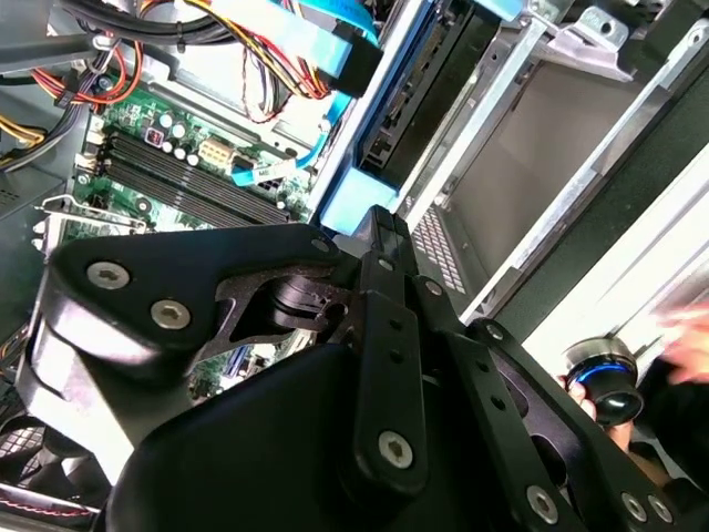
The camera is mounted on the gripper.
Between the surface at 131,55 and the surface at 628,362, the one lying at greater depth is the surface at 628,362.
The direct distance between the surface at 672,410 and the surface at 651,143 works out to 69 centimetres.
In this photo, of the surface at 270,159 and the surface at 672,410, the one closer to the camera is the surface at 270,159.
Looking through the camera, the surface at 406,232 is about 15 centimetres away.
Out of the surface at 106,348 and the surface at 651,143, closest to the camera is the surface at 106,348.
